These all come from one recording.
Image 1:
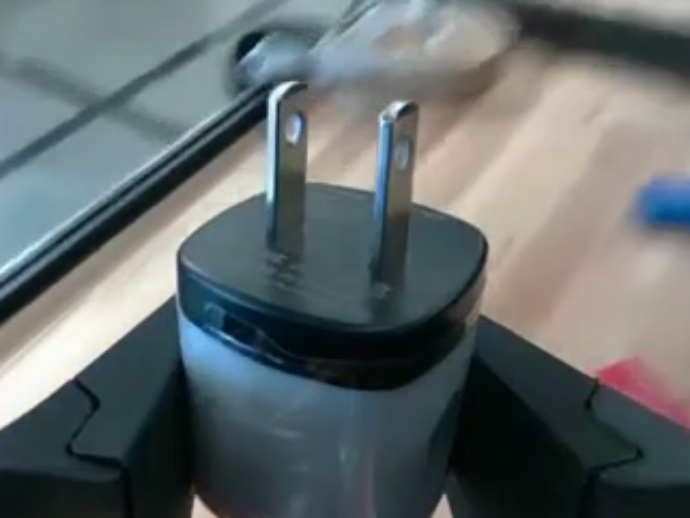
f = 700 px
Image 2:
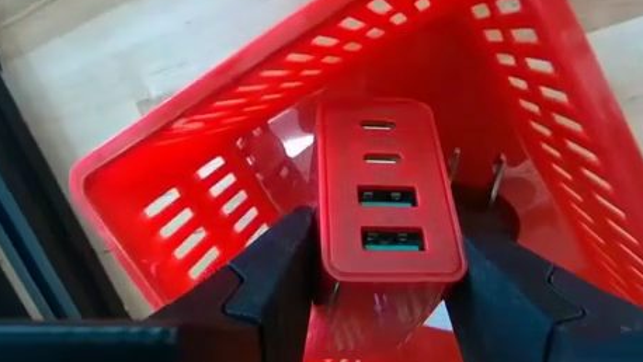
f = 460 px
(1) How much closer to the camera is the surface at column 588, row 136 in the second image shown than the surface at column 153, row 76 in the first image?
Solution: 2425 millimetres
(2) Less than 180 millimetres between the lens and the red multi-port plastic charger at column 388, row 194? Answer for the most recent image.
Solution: yep
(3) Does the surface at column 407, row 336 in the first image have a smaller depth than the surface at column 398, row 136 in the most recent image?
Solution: yep
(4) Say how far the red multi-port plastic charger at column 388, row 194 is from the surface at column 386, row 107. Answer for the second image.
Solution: roughly 22 millimetres
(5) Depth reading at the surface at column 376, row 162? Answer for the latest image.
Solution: roughly 93 millimetres
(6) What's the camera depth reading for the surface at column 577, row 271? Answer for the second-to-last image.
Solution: roughly 478 millimetres
